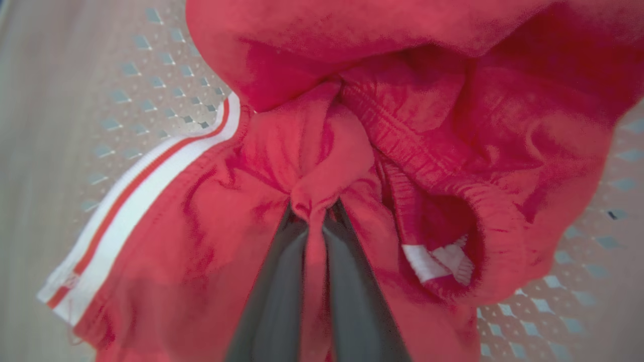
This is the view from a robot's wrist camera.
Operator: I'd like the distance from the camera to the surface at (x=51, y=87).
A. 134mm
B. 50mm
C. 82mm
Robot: C. 82mm
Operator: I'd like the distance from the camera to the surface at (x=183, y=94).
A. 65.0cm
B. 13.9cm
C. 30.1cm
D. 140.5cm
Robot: B. 13.9cm
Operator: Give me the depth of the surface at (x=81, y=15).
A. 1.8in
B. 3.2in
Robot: B. 3.2in
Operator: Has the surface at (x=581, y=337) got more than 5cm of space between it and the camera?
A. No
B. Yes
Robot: B. Yes
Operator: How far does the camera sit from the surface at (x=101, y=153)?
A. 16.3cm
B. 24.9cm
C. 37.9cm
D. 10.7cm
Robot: D. 10.7cm
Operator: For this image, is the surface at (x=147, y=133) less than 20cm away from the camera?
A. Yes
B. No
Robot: A. Yes
